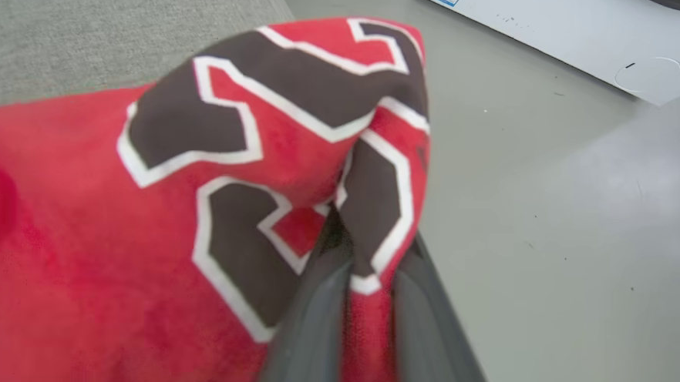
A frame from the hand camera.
<question>How far back from the lens is the point at column 597, row 39?
A: 17.4 inches
B: 11.8 inches
C: 38.1 inches
D: 25.7 inches</question>
<answer>D: 25.7 inches</answer>
<question>Estimate depth: the point at column 621, row 27.
A: 24.0 inches
B: 39.7 inches
C: 65.8 inches</question>
<answer>A: 24.0 inches</answer>
<question>How far is it from the point at column 621, row 27 over to the point at column 535, row 95?
A: 3.4 inches
B: 7.0 inches</question>
<answer>B: 7.0 inches</answer>
<question>For this image, determine the depth of the point at column 97, row 72.
A: 3.2 inches
B: 5.8 inches</question>
<answer>B: 5.8 inches</answer>
